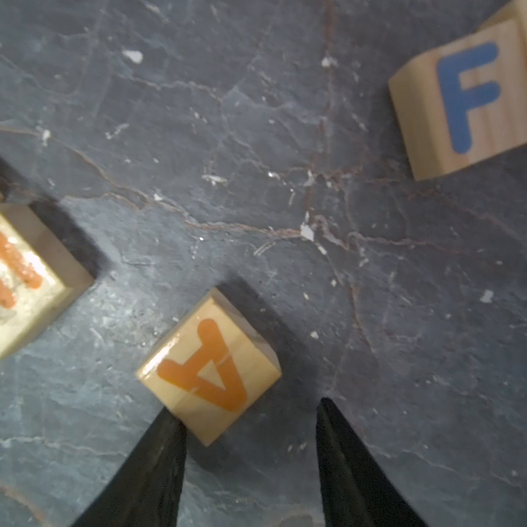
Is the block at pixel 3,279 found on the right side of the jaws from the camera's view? No.
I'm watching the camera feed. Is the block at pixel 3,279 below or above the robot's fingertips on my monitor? Above.
